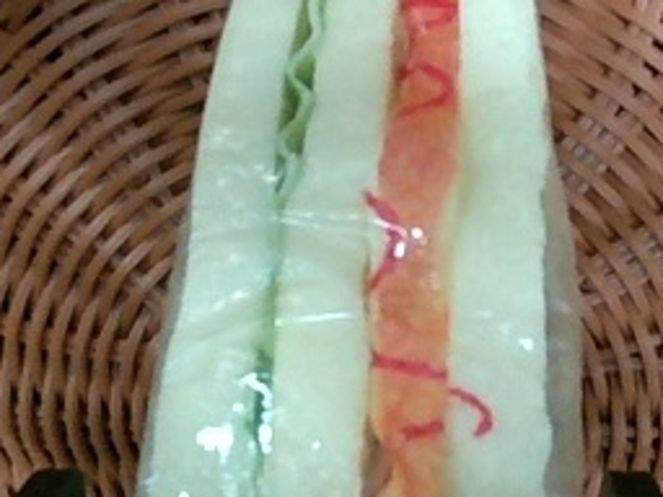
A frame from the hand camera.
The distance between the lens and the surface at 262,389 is 12.8cm.
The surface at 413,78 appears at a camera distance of 14.3cm.
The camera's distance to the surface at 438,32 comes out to 14.6cm.
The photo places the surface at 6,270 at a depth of 21.5cm.
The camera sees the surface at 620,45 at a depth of 18.5cm.
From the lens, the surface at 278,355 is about 12.8cm away.
